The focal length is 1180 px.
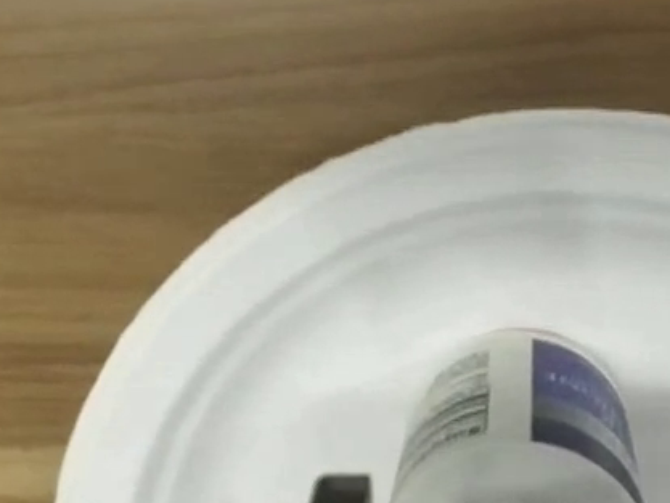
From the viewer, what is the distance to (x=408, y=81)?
230 millimetres

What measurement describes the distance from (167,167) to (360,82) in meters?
0.043

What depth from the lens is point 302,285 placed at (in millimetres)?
224

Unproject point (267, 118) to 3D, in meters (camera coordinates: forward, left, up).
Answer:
(0.237, 0.013, 0.026)

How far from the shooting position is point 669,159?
208 millimetres

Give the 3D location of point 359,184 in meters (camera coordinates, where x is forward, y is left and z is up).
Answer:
(0.217, -0.005, 0.012)

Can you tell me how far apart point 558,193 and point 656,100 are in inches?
1.23

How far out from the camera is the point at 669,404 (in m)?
0.238

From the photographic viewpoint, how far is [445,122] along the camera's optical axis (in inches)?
9.14

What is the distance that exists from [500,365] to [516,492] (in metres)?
0.048

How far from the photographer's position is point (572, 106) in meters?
0.227

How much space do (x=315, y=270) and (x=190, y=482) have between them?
6.0 centimetres

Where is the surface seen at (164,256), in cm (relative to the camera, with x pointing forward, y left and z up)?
(24.9, 3.4, -0.1)

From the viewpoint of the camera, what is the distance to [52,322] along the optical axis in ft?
0.845

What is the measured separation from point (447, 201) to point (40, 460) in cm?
11.6

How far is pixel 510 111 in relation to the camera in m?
0.229

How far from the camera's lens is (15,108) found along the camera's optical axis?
245 millimetres

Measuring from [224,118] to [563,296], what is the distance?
0.075 metres
